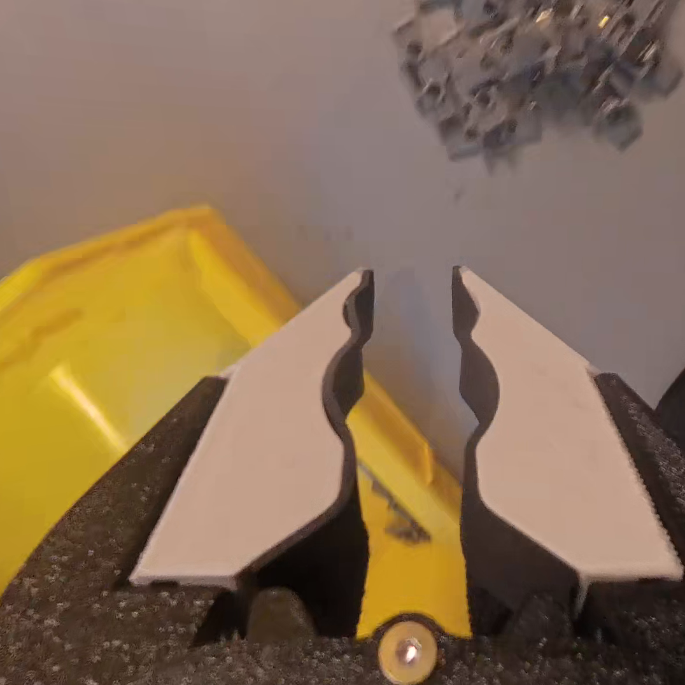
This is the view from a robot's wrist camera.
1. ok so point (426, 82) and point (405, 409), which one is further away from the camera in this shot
point (405, 409)
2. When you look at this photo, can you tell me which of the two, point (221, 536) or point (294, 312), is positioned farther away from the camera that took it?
point (294, 312)
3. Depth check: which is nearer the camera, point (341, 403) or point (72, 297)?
point (341, 403)
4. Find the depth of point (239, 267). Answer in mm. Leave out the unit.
193
